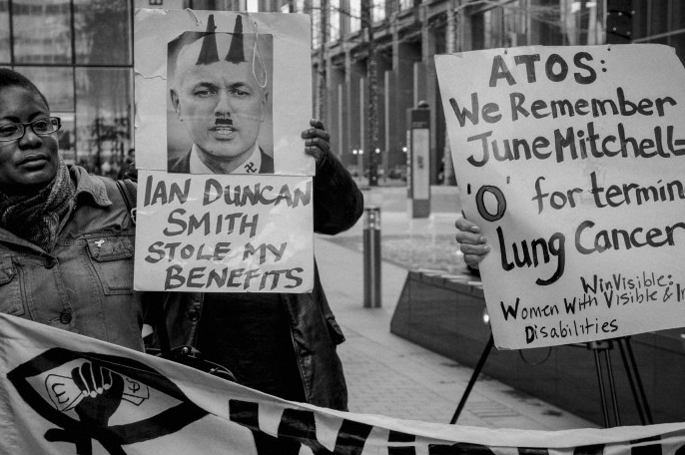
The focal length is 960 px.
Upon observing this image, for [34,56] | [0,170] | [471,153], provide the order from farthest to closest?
[34,56]
[471,153]
[0,170]

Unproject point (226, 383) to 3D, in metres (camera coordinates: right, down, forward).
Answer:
(-0.33, 0.44, 2.70)

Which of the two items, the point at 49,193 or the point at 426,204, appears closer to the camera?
the point at 49,193

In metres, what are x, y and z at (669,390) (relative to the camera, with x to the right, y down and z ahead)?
(2.02, 1.01, 6.00)

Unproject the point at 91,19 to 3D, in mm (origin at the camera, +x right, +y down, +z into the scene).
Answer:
(-5528, -4582, 21149)

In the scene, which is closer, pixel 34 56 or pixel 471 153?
pixel 471 153

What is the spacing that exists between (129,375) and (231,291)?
1.39ft

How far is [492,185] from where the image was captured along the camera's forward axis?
3.30 m

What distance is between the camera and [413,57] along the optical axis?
6078 centimetres

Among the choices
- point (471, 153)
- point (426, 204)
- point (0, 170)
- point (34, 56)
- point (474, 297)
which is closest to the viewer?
point (0, 170)

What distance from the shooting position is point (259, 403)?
2719 mm

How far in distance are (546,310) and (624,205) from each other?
47 cm

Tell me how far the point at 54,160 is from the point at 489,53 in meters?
1.55

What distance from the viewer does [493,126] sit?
334 cm

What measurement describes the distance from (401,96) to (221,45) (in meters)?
61.6

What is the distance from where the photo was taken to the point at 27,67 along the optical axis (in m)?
20.7

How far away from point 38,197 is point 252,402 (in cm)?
82

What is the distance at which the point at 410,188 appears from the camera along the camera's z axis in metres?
24.5

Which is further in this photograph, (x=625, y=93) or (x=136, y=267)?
(x=625, y=93)

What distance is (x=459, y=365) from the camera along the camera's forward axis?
8.90m

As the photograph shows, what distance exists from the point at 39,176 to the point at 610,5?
531cm

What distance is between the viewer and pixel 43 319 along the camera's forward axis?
269 centimetres

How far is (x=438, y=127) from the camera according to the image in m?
55.9
